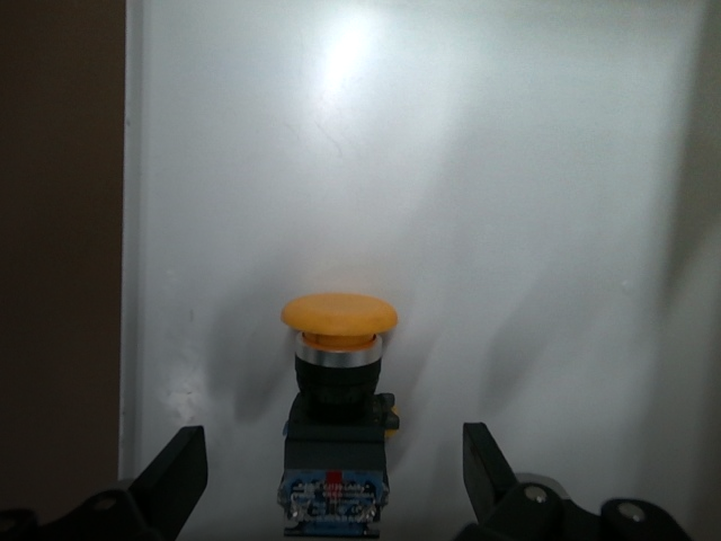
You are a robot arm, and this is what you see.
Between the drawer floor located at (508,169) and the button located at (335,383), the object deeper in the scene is the drawer floor.
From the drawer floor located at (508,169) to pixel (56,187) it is 17 cm.
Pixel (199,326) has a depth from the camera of 17 cm.
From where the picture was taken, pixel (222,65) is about 16 cm away.
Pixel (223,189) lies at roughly 16 cm from the camera.
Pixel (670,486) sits 18 cm from the camera.
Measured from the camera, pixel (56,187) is 16 cm away.
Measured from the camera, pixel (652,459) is 18 cm away.
